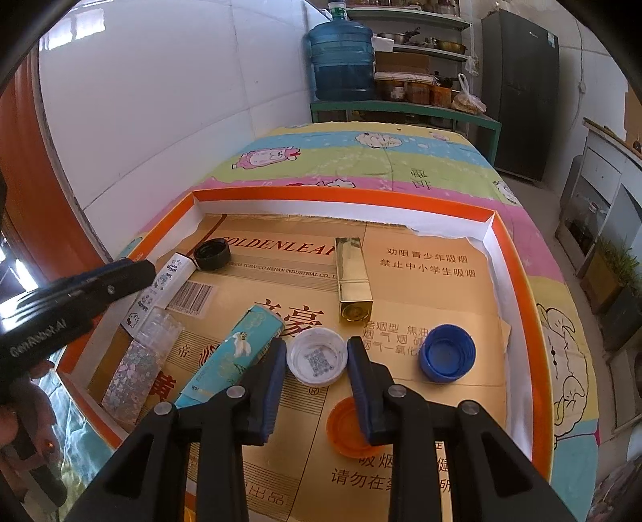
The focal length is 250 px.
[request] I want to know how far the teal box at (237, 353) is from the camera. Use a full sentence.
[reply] Seen from the camera, the teal box at (237, 353) lies at a depth of 121 mm.
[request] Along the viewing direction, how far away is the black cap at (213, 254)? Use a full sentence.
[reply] By my estimate, the black cap at (213, 254) is 184 mm from the camera.
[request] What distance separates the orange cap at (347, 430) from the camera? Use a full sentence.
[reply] Seen from the camera, the orange cap at (347, 430) lies at a depth of 96 mm.
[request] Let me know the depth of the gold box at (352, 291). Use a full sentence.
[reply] From the viewpoint of this photo, the gold box at (352, 291) is 129 mm away.
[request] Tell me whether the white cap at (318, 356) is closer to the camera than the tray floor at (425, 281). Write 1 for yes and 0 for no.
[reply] 1
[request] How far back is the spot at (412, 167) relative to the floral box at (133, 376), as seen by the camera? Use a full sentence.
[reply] The spot at (412, 167) is more remote from the camera than the floral box at (133, 376) by 192 mm.
